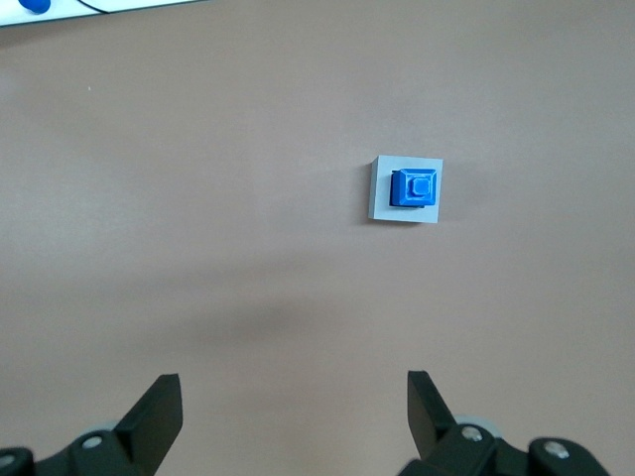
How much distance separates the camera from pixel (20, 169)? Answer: 24.4 inches
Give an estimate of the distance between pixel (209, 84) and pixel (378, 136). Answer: 11.1 inches
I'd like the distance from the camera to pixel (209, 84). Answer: 24.0 inches
